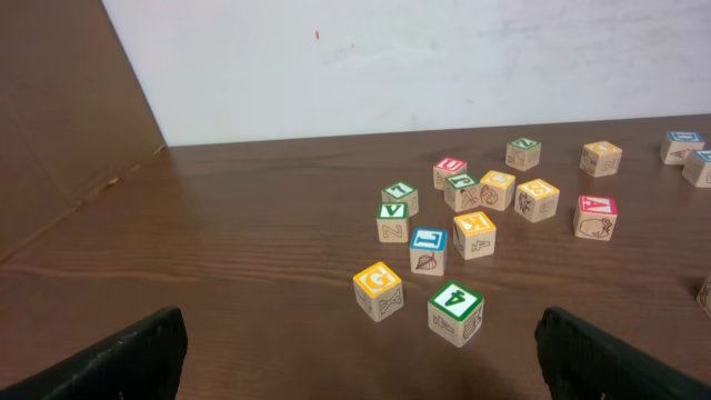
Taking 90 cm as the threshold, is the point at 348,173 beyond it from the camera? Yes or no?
No

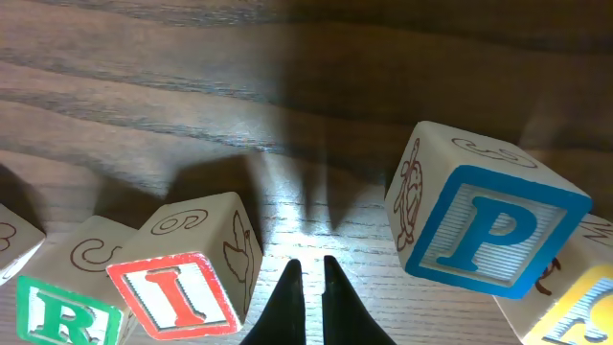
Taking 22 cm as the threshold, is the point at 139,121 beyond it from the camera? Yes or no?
No

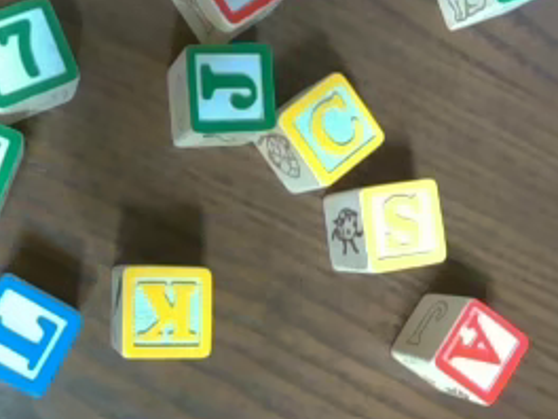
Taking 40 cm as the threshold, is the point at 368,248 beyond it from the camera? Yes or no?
No

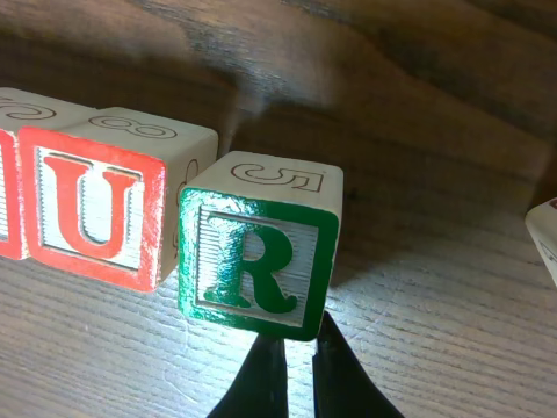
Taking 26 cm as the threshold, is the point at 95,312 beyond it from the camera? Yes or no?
No

